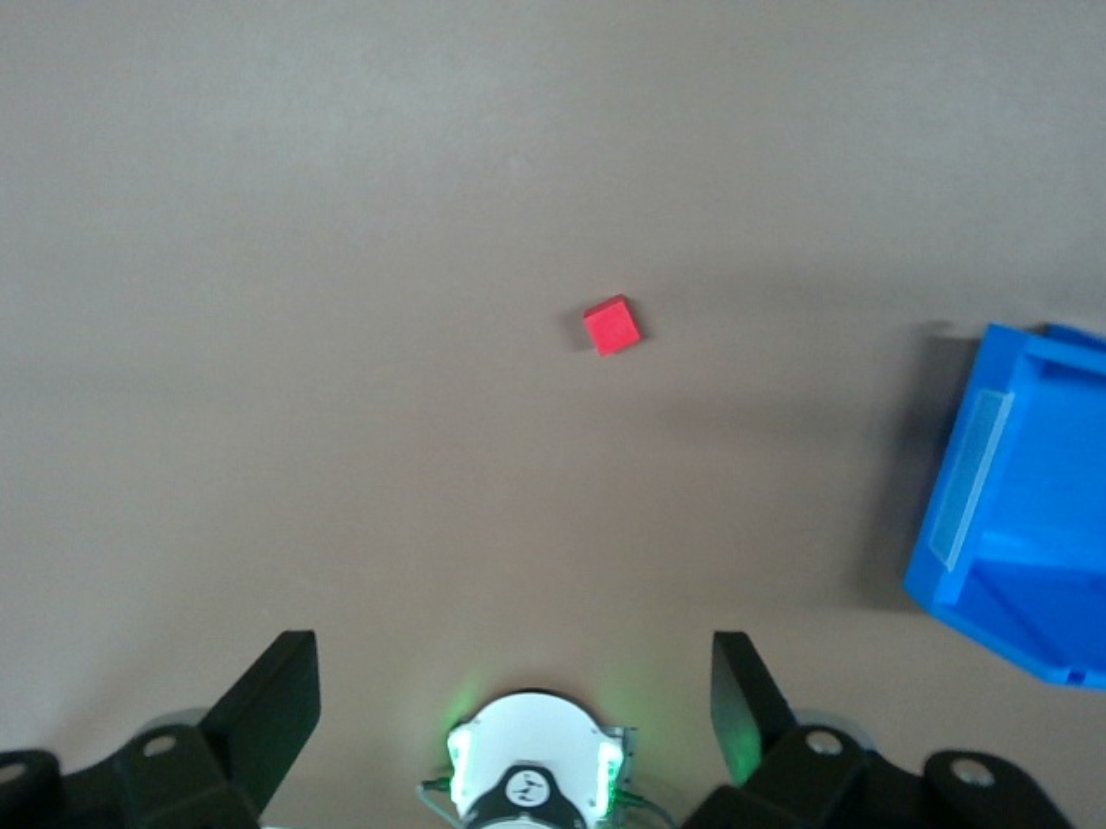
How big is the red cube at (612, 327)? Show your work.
True span ≈ 4.0 cm
Endpoints: (601, 302), (622, 348)
Span in the image = √((622 − 601)² + (348 − 302)²) = 51 px
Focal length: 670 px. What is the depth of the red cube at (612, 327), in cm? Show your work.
Depth = focal length × true span / span in the image = 670 × 4.0 / 51 = 52.5 cm
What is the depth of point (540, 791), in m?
0.633
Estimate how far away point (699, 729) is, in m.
0.677
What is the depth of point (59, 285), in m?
0.565
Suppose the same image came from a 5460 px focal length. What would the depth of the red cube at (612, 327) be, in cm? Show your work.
Depth = focal length × true span / span in the image = 5460 × 4.0 / 51 = 428.2 cm
